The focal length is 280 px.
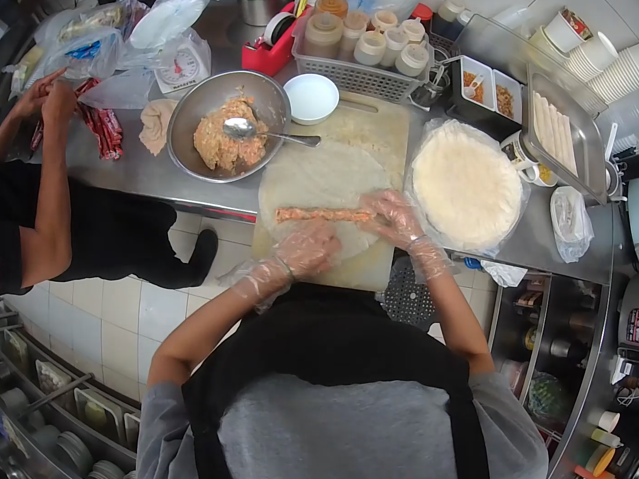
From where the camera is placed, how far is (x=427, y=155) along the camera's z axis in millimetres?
510

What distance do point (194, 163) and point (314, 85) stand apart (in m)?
0.265

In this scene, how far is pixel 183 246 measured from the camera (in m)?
1.245

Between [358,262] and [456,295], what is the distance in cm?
18.3

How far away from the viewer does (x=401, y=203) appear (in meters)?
0.457

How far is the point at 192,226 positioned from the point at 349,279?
108.4 centimetres

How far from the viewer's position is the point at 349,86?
51.2 centimetres

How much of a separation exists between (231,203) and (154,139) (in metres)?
0.236

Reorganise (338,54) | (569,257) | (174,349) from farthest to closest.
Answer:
1. (569,257)
2. (338,54)
3. (174,349)

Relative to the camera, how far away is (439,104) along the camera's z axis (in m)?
0.557

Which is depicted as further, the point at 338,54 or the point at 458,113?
the point at 458,113

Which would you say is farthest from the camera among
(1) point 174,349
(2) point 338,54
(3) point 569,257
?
(3) point 569,257

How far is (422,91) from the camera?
515mm

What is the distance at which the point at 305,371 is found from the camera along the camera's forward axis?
0.216 m

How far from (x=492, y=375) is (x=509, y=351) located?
139.1 cm

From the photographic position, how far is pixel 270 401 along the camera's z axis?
0.184 m

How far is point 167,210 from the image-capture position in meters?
0.820

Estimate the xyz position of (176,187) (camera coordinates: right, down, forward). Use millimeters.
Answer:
(-290, -105, 509)

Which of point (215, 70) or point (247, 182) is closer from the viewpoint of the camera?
point (247, 182)

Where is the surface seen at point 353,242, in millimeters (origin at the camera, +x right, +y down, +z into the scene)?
(60, 6, 494)

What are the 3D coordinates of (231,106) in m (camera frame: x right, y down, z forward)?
(-0.176, -0.256, 0.482)

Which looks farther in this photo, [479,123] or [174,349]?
[479,123]

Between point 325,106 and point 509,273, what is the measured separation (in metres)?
0.951
